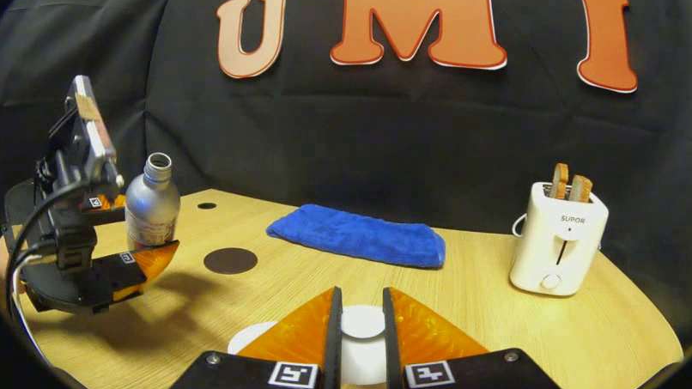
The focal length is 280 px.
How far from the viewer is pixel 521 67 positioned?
37.7cm

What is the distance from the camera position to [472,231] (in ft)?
1.87

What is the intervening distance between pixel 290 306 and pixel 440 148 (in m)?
0.43

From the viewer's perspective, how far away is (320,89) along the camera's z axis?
59.0 cm

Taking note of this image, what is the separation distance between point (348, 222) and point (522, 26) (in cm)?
58.8

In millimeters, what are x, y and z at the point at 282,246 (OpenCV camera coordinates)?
(-123, 117, 519)

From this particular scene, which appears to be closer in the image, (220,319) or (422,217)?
(220,319)

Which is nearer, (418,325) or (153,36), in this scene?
(418,325)

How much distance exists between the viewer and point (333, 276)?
1.401ft

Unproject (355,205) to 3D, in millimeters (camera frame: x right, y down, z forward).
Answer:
(24, 31, 660)

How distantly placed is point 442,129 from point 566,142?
0.26 m

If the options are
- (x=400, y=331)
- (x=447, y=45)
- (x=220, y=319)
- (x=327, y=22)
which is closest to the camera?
(x=400, y=331)

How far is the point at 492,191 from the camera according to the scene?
510 mm

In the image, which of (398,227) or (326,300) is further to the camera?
(398,227)

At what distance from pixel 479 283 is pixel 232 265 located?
1.346 feet

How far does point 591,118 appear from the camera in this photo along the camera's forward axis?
0.34 meters

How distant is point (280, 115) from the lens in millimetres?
658

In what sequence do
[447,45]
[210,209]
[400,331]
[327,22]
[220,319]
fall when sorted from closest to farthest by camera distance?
[400,331], [220,319], [447,45], [327,22], [210,209]

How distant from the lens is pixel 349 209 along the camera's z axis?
26.43 inches

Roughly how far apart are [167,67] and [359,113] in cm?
83.4

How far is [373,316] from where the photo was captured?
0.12 m

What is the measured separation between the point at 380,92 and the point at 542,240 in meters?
0.44

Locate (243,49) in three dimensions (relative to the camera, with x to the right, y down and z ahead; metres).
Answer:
(-0.304, -0.464, 0.647)
